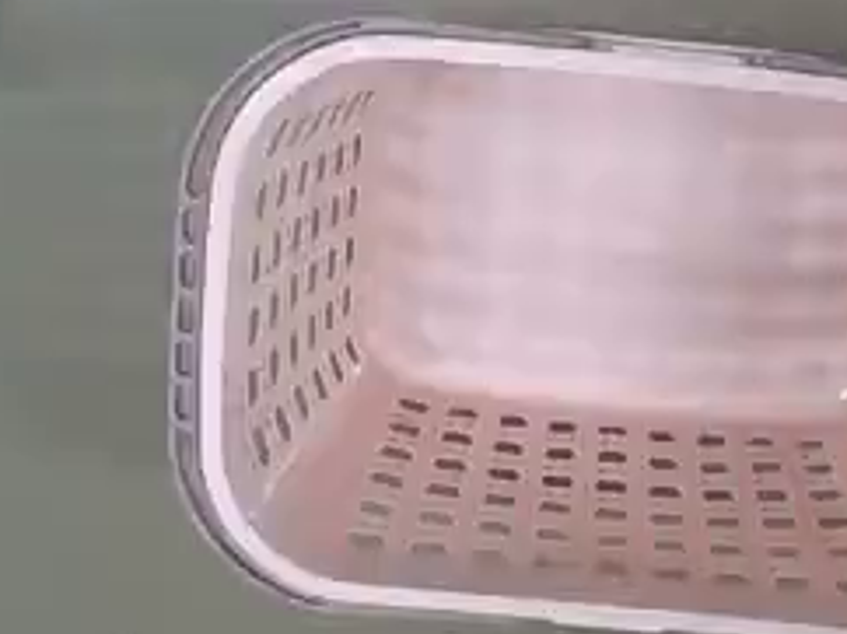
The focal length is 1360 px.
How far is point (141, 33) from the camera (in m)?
0.587
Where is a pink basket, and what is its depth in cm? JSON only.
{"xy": [652, 390], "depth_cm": 61.7}
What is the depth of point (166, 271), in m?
0.610
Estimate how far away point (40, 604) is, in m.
0.643
